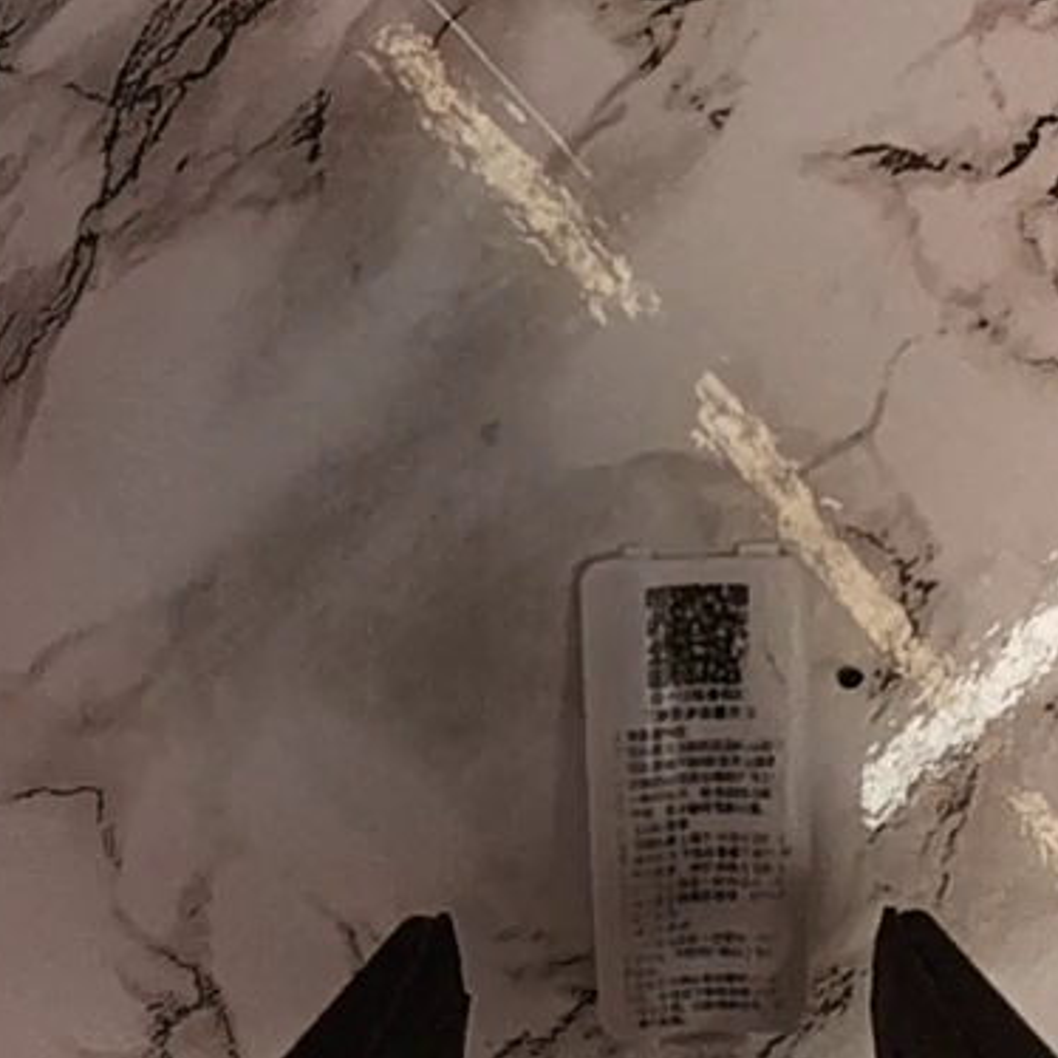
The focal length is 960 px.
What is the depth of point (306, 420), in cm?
9.8
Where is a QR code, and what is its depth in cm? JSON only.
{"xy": [691, 618], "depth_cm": 10.0}
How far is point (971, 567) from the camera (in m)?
0.102
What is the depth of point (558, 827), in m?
0.103
